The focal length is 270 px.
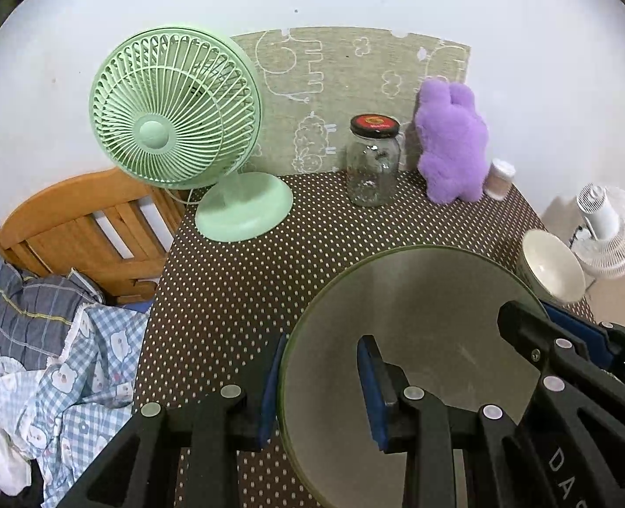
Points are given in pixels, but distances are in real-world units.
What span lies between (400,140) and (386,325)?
448 mm

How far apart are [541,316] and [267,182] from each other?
17.53 inches

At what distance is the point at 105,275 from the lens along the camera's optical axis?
66.5cm

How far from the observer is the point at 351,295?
116mm

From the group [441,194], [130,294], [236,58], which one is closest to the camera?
[236,58]

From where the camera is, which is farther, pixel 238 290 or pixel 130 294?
pixel 130 294

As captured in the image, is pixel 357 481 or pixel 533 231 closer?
pixel 357 481

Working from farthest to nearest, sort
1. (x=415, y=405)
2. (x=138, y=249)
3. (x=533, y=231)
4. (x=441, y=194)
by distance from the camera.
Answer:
(x=138, y=249) > (x=441, y=194) > (x=533, y=231) > (x=415, y=405)

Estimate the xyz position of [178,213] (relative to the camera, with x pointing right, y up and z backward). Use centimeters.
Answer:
(-28.4, 8.8, -51.8)

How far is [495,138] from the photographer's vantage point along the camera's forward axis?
44.8cm

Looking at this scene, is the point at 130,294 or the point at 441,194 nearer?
the point at 441,194

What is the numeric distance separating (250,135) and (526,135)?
1.962 ft

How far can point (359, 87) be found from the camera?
15.45 inches

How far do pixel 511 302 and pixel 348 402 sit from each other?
0.09 m

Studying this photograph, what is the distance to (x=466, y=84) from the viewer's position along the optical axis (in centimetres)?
36.8

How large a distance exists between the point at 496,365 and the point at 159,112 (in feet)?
1.07

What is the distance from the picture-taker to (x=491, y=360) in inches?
4.28

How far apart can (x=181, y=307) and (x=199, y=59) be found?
0.30 m

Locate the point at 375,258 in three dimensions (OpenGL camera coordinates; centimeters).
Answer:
(2.8, -0.2, -11.6)

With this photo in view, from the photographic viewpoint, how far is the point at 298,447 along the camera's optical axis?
7.8 cm

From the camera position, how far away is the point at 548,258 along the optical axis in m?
0.29

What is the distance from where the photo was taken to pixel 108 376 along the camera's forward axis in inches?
20.26

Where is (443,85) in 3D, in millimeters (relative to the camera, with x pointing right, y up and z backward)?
(222, 296, -360)
